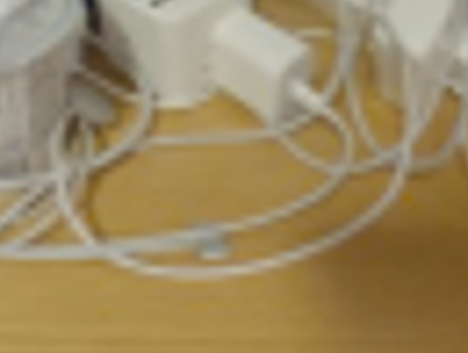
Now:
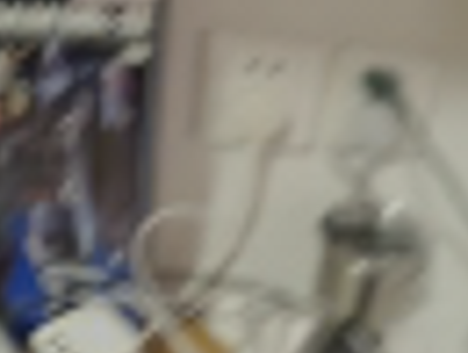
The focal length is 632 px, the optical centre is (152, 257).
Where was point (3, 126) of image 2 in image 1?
out of view
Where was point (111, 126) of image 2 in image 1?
out of view
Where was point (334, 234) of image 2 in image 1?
out of view
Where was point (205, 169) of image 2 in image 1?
out of view
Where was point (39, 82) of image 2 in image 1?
out of view
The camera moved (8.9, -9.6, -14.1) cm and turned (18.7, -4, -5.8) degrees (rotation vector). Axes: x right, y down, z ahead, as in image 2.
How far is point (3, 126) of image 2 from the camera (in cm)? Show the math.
Same point in image 1: out of view, so can't triangulate
Depth by eye ≈ 40.6 cm
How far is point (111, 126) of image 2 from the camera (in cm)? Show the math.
Same point in image 1: out of view, so can't triangulate
Depth by eye ≈ 40.3 cm
